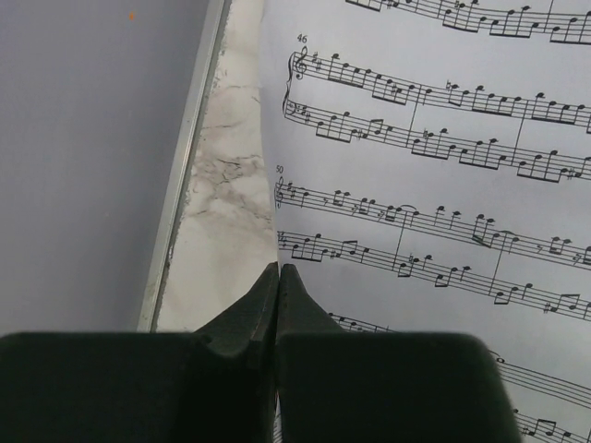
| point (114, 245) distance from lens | 0.211 m |
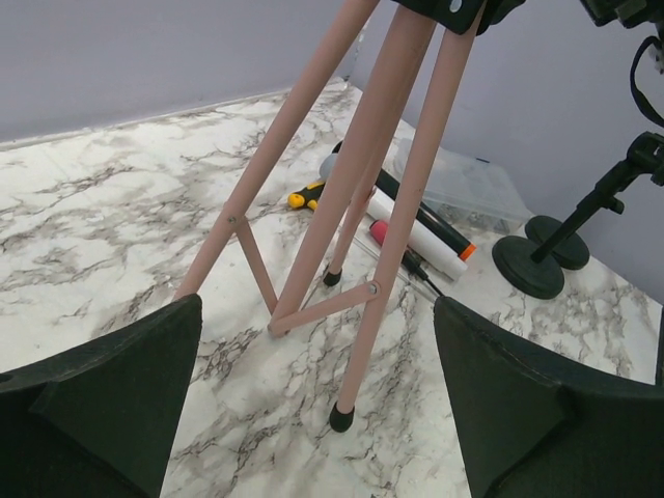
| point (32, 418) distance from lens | 0.066 m |
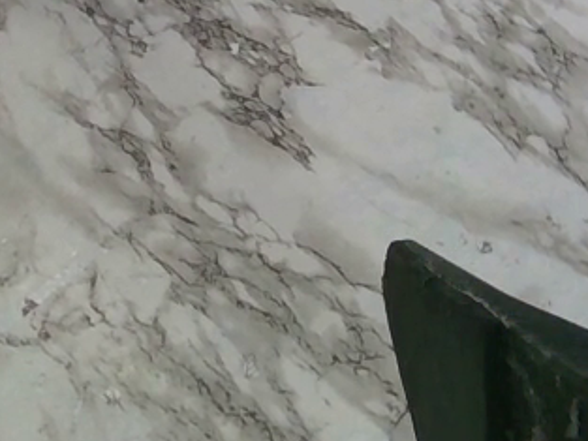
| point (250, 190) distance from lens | 0.410 m |
